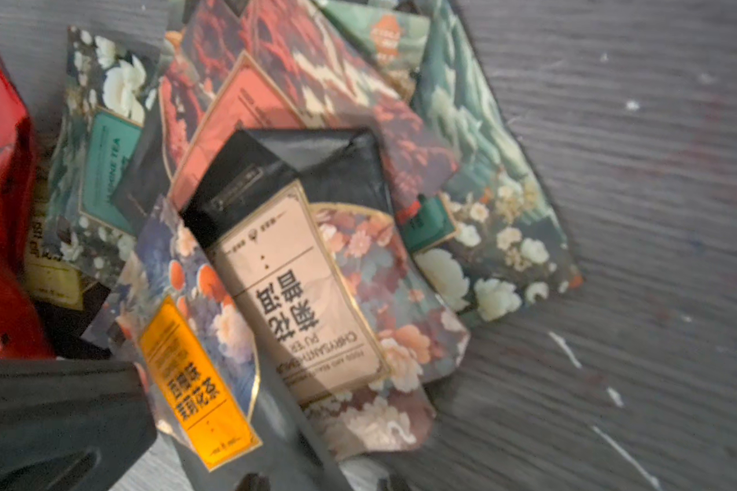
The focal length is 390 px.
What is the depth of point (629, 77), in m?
0.078
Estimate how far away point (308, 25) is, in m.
0.087
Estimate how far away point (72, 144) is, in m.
0.137
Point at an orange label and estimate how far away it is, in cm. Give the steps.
Location: (185, 376)
Opposite edges: (152, 321), (234, 457)
Apparent span = √((234 - 152)² + (457 - 321)²) = 159 px
Physical span ≈ 4.3 cm
Distance from the camera = focal length · physical span / apparent span = 390 · 4.3 / 159 = 10.5 cm
